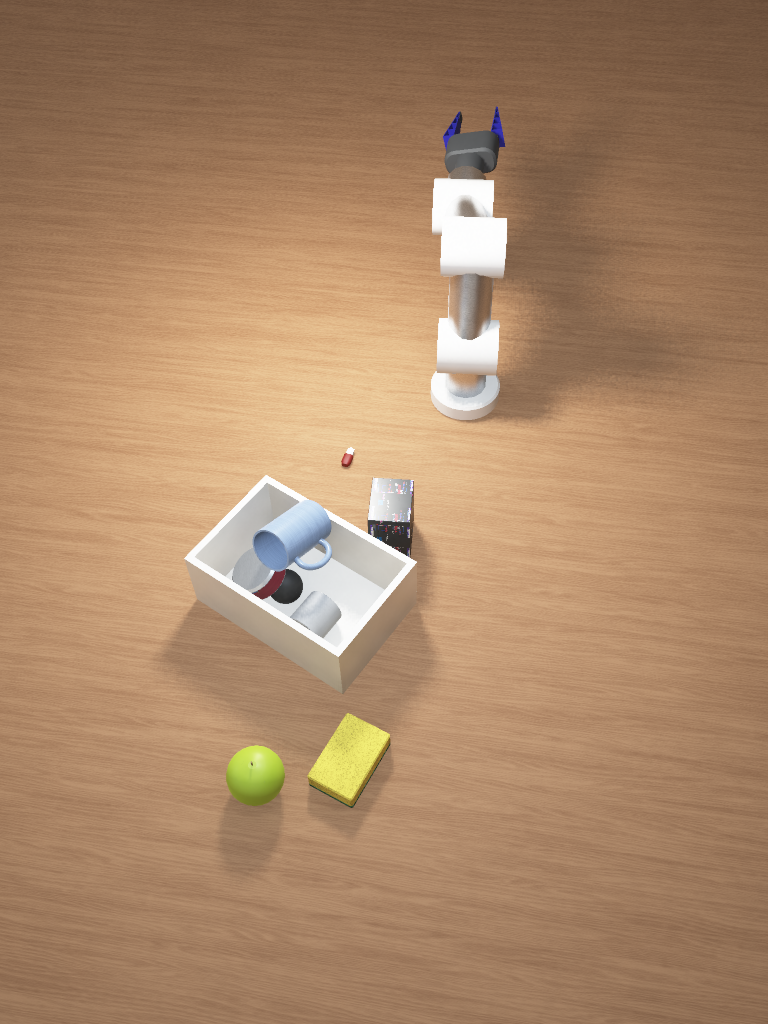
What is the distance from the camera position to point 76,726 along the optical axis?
1564 mm

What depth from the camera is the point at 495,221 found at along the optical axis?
1704 millimetres

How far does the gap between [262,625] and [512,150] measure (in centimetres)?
138.8

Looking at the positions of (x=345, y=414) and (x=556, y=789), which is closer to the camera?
(x=556, y=789)

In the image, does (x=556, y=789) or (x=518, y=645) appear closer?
(x=556, y=789)

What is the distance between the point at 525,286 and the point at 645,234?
0.31 m

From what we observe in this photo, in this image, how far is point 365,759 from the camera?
1.49 meters

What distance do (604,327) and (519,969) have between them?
48.05 inches

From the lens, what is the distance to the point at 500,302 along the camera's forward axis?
2.10 meters

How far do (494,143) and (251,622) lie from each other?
1008mm

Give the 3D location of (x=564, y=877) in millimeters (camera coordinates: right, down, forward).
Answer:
(248, 502, 1415)

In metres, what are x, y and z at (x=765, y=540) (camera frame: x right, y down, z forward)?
(0.643, 0.048, 1.738)

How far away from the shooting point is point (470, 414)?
1894mm

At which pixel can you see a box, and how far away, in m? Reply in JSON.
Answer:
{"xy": [392, 513], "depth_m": 1.645}

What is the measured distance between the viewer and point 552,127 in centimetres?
245.2

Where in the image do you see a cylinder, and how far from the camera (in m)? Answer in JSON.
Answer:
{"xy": [317, 613], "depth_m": 1.600}

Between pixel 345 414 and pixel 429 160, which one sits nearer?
pixel 345 414

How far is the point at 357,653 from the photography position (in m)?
1.55

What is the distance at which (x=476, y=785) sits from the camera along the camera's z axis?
1496 mm
